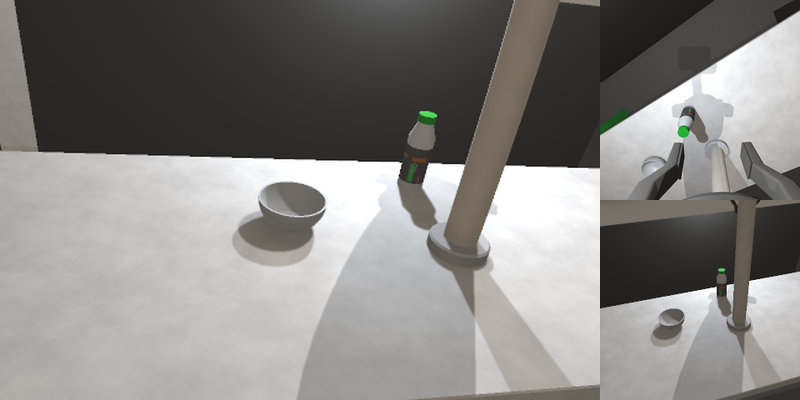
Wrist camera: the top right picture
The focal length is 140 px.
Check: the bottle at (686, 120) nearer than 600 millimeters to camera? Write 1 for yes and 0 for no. 1
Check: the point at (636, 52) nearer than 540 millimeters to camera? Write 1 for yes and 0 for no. 0
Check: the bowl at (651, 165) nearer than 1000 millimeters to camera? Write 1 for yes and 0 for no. 1
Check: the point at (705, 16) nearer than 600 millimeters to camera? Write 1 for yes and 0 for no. 0
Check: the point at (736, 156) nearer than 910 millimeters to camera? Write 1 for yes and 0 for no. 1
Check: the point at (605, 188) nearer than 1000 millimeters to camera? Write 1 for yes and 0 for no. 1
